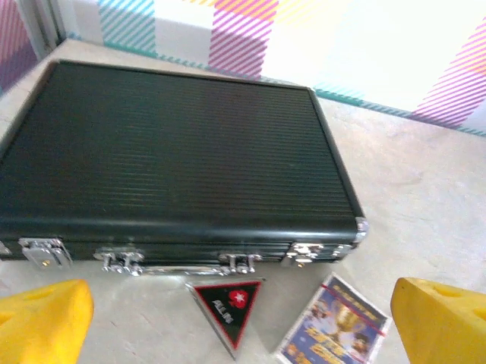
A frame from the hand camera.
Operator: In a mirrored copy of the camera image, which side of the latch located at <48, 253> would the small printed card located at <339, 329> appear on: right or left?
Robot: left
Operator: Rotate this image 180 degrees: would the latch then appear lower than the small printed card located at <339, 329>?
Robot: yes
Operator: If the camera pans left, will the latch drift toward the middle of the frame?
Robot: yes
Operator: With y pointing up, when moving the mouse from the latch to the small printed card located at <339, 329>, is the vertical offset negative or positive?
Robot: negative
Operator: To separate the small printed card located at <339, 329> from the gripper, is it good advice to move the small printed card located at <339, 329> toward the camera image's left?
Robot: no
